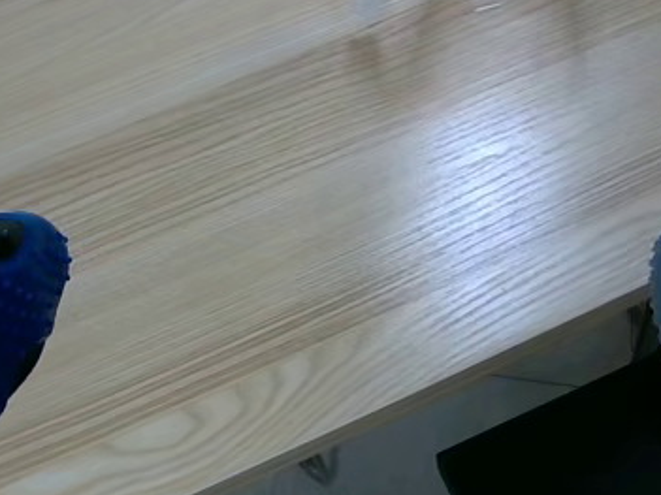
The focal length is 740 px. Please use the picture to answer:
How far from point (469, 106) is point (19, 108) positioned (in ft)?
0.82

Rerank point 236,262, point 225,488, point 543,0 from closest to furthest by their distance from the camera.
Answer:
1. point 225,488
2. point 236,262
3. point 543,0

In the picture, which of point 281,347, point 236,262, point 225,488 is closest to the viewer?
point 225,488

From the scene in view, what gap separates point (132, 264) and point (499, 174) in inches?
6.85

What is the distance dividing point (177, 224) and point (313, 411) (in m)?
0.12

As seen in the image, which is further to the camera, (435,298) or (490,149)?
(490,149)

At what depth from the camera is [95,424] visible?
30.3cm

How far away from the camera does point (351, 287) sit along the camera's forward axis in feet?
1.05

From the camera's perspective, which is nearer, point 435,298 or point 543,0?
point 435,298

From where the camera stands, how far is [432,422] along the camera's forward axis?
1.00m

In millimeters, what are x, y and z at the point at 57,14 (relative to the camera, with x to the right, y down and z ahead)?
(-172, -147, 452)

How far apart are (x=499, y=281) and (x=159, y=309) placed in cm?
14.8

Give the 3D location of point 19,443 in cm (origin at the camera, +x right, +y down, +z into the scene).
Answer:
(-12.8, 8.1, 30.2)

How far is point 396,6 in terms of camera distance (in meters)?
0.41

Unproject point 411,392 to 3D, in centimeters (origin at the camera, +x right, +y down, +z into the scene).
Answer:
(3.1, 5.6, 29.2)

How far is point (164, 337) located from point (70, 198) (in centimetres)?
10.0

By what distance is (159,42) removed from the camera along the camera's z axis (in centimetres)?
42.4

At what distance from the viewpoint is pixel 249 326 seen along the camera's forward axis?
12.47 inches

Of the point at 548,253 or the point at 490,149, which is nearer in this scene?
the point at 548,253

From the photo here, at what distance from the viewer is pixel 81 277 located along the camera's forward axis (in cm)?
34.2

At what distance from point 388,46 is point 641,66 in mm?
126

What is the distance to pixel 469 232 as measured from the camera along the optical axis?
0.33m

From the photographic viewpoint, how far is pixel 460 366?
0.29 m
